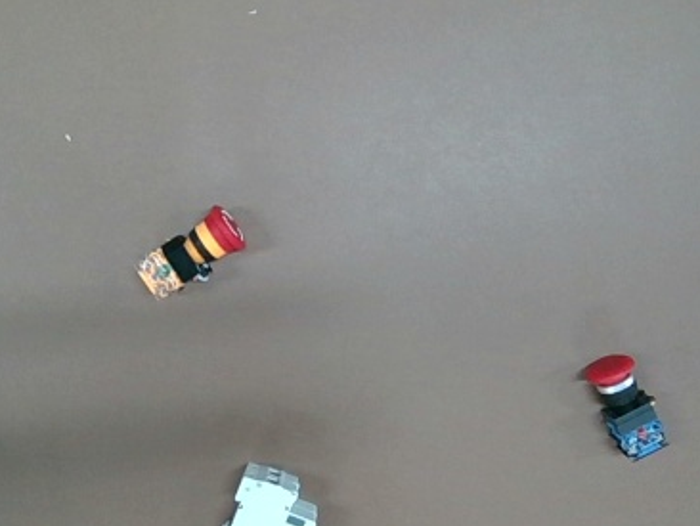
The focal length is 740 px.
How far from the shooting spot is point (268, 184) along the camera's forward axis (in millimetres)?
569

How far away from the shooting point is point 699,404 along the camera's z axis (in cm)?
58.8

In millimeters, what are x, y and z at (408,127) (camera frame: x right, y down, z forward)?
(44, -102, 568)

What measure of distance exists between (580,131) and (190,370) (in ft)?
1.159

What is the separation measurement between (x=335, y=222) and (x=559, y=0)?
235mm

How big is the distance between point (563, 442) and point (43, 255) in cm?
43.5

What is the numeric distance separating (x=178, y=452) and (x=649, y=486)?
0.385m

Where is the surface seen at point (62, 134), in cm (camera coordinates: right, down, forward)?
(-21.5, -9.5, 56.2)

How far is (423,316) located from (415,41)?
207 millimetres

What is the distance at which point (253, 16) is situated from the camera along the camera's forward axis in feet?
1.836

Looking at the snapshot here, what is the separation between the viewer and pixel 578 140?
571mm

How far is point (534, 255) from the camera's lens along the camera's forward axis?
0.577 meters

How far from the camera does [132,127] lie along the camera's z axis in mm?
563

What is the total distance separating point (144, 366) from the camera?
0.576 meters

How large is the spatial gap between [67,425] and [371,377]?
0.243m

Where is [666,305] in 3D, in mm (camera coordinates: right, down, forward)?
(251, 34, 582)

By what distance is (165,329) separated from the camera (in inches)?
22.63

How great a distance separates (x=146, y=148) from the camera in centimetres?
56.5
